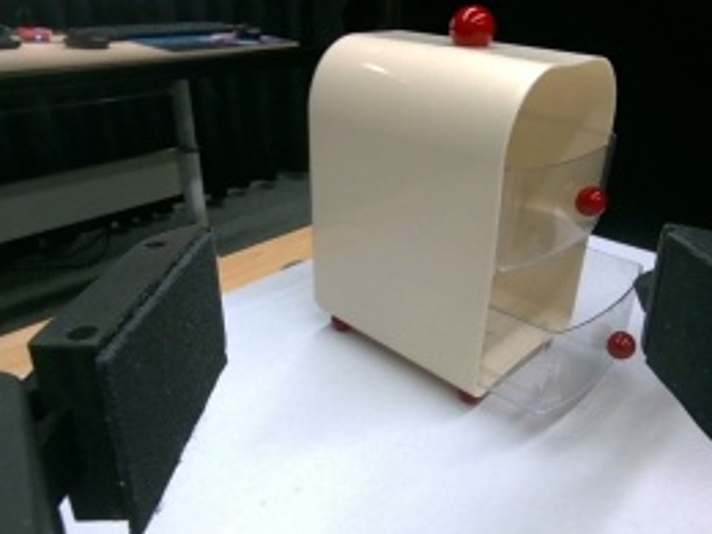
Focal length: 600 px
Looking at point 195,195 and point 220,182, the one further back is point 220,182.
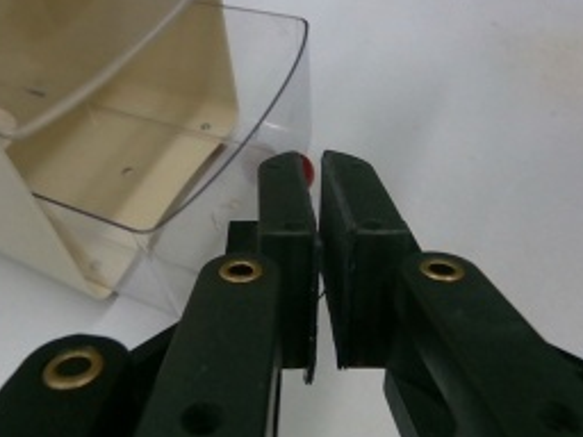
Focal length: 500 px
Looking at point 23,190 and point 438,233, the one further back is point 438,233.
